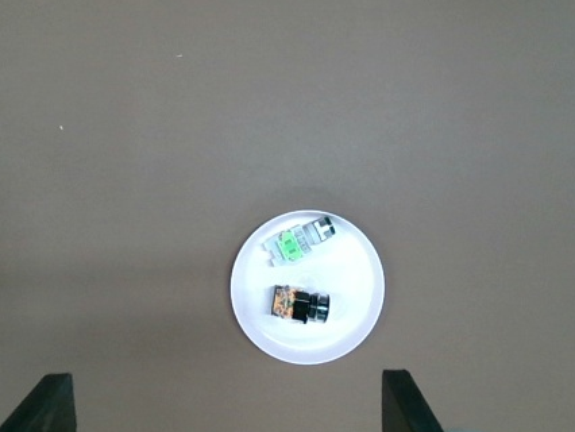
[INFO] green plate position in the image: not in frame
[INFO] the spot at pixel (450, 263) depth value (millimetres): 662
